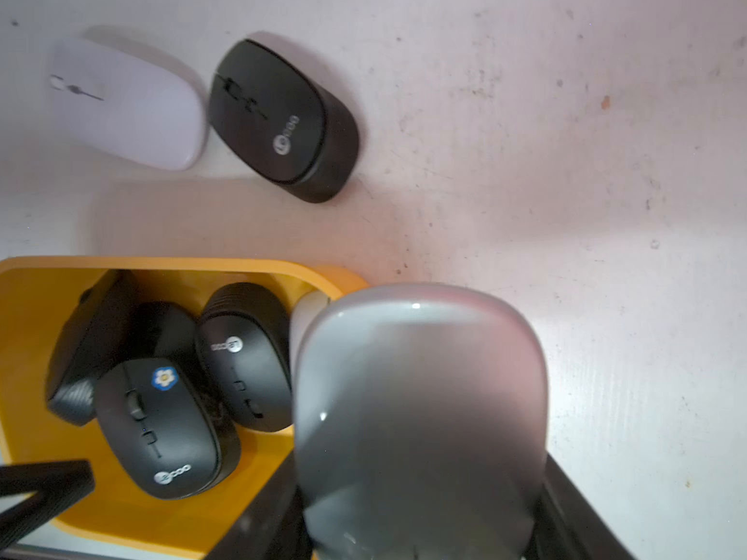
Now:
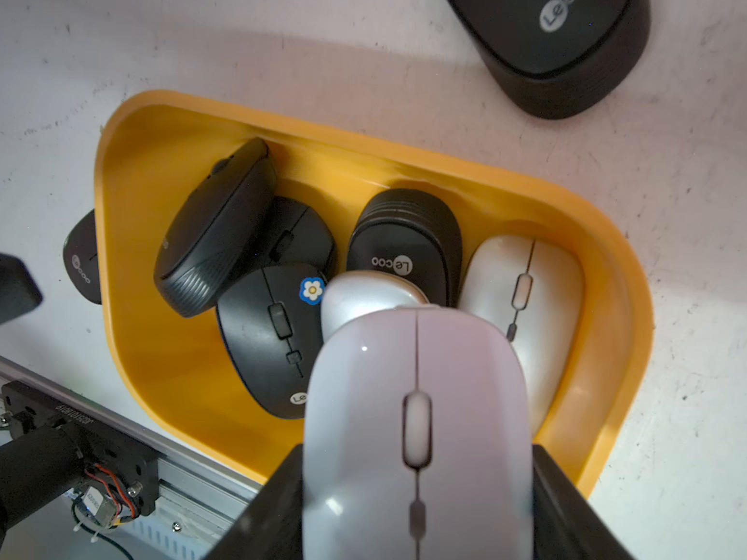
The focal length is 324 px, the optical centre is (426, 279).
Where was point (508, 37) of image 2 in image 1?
[263, 161]
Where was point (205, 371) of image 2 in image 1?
[112, 471]
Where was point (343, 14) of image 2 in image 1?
[167, 160]
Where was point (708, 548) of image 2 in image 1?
hidden
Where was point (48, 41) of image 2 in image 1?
out of view
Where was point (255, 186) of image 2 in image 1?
[114, 306]
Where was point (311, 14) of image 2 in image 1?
[144, 165]
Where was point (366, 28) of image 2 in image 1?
[185, 166]
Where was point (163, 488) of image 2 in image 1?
out of view
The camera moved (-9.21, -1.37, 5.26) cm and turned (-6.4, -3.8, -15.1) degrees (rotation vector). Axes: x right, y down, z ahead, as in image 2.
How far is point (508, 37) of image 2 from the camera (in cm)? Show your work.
In image 1: (263, 161)
Lens distortion: small, but non-square pixels can throw off triangulation
Depth by eye ≈ 13.0 cm
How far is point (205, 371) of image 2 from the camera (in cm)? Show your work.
In image 1: (112, 471)
Lens distortion: small, but non-square pixels can throw off triangulation
Depth by eye ≈ 20.7 cm
